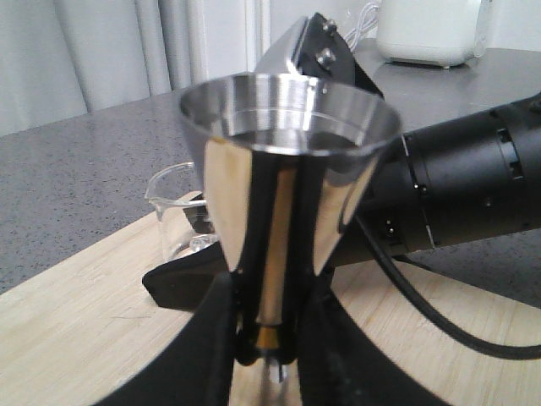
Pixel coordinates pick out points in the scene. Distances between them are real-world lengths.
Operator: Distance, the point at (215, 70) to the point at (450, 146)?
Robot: About 26.1 in apart.
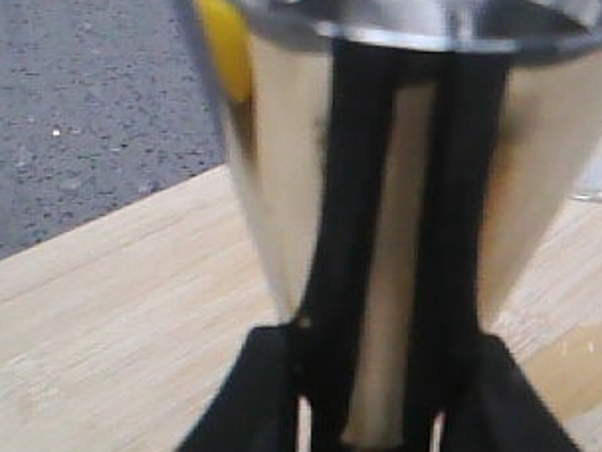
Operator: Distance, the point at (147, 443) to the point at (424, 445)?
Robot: About 5.2 in apart.
